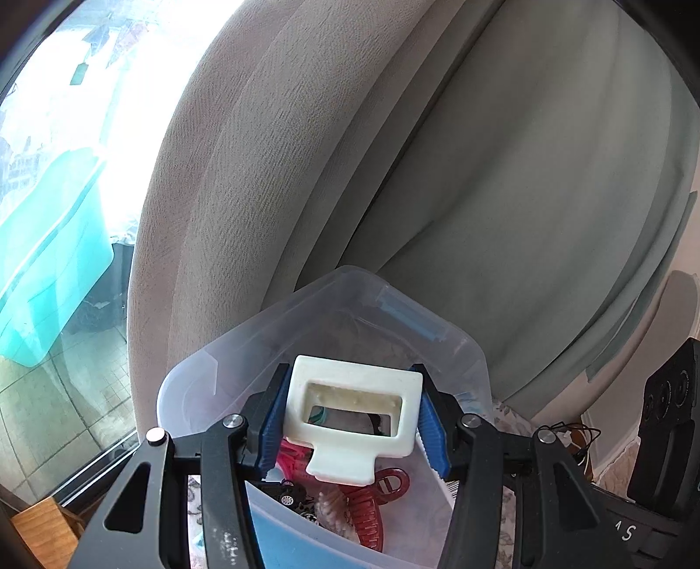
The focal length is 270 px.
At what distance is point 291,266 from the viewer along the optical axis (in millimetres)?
225

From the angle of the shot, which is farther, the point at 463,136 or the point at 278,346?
the point at 463,136

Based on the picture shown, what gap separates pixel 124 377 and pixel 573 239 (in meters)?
1.240

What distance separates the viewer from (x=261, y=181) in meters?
0.121

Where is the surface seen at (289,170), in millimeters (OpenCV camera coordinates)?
(-30, -67, 126)

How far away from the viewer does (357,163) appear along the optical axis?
199mm

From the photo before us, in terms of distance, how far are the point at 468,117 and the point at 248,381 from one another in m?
0.466

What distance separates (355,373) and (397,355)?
27.1 cm

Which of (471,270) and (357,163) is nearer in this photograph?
(357,163)

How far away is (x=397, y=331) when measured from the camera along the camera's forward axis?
345 mm

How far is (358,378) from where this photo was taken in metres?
0.097

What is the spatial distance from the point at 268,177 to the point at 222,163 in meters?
0.026

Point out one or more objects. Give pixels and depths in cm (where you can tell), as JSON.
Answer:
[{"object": "toy car", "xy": [287, 495], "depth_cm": 17.6}, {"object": "clear bin", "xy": [306, 315]}]

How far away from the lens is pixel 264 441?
0.238 feet

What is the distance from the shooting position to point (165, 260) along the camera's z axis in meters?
0.132

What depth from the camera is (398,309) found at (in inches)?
13.29

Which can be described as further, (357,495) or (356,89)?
(357,495)

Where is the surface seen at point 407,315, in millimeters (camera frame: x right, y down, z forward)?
(76, 19, 335)
